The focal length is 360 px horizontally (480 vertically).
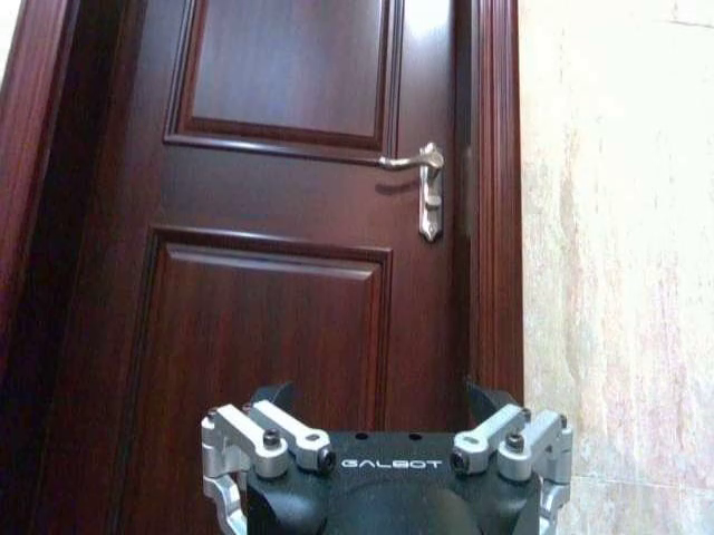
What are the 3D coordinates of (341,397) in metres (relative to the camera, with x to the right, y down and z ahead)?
(-0.037, 0.164, 0.637)

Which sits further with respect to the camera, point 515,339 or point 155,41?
point 155,41

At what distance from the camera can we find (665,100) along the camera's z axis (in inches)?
24.90

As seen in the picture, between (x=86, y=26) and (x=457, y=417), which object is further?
(x=86, y=26)

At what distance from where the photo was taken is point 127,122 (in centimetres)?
70.0

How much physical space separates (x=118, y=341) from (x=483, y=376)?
615mm

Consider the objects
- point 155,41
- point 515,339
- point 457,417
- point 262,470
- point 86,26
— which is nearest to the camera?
point 262,470

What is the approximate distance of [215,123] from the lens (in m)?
0.708

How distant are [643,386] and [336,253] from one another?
51.3 centimetres

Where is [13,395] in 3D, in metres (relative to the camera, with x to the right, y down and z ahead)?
(-0.528, 0.139, 0.549)

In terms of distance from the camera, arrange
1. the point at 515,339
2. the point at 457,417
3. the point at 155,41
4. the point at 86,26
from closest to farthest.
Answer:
1. the point at 515,339
2. the point at 457,417
3. the point at 86,26
4. the point at 155,41

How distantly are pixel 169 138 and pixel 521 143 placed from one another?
646 millimetres

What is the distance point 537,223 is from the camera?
0.590m

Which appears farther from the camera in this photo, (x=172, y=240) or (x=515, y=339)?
(x=172, y=240)

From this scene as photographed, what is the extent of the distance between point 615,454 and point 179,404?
695 millimetres

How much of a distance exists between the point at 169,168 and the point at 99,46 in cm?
20.5

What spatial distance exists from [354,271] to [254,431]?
0.529m

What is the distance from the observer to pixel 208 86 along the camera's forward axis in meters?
0.720

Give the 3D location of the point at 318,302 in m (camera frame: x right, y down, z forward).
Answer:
(-0.081, 0.041, 0.661)

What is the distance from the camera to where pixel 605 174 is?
1.990ft

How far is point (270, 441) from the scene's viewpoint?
0.138 m

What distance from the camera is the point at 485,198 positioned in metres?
0.582

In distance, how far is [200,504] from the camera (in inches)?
23.75
